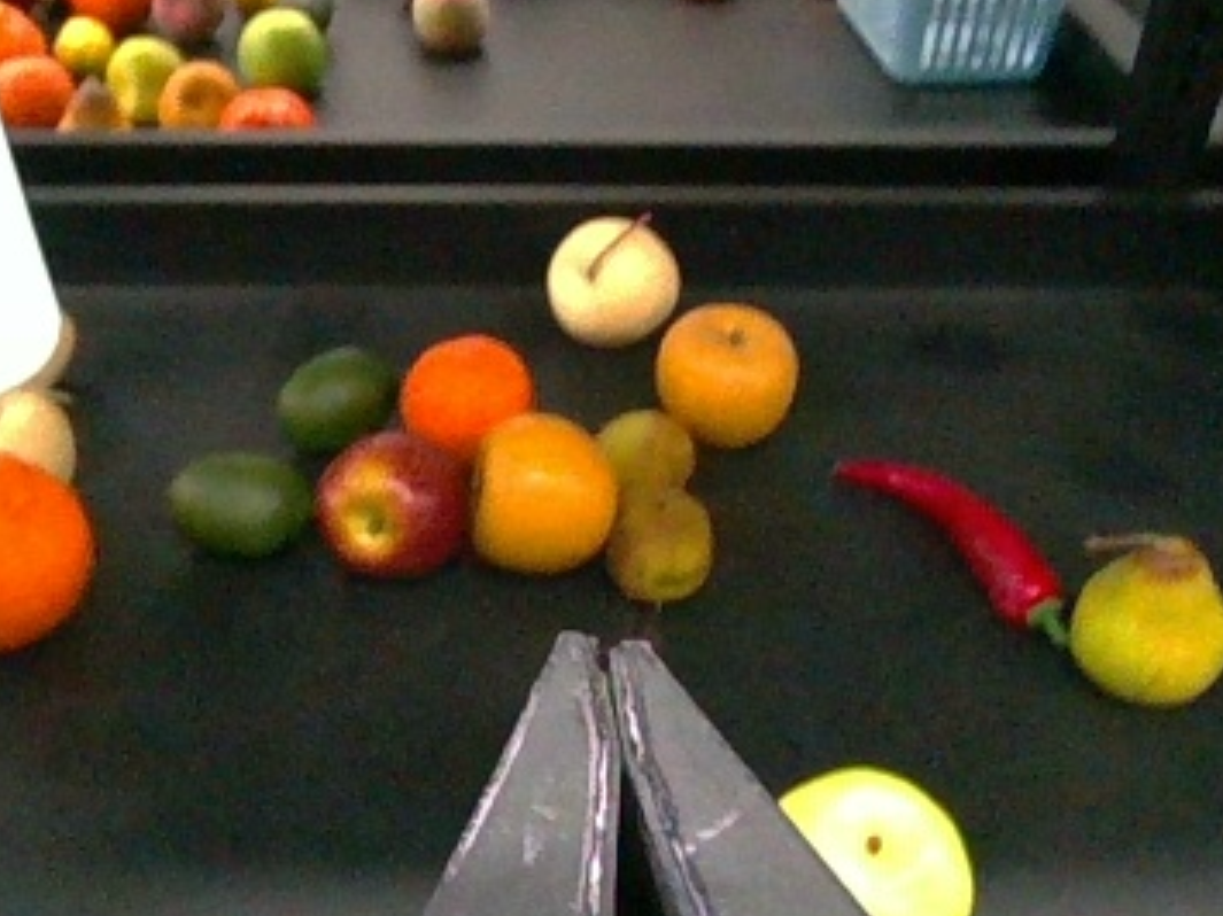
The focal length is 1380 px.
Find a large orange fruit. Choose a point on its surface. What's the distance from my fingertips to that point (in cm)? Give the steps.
Where the fingertips would meet: at (586, 690), depth ≈ 10.0 cm
Large orange fruit: at (542, 483), depth ≈ 71.2 cm
Ahead = object depth − fingertip depth = 71.2 − 10.0 = 61.2 cm
Right of the fingertips ≈ 2.5 cm
Down from the fingertips ≈ 3.0 cm
Straight-line distance = √(ahead² + right² + down²) = √(61.2² + 2.5² + 3.0²) = 61.3 cm
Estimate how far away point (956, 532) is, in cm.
74.8
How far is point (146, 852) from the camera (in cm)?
59.8
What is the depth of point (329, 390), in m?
0.816
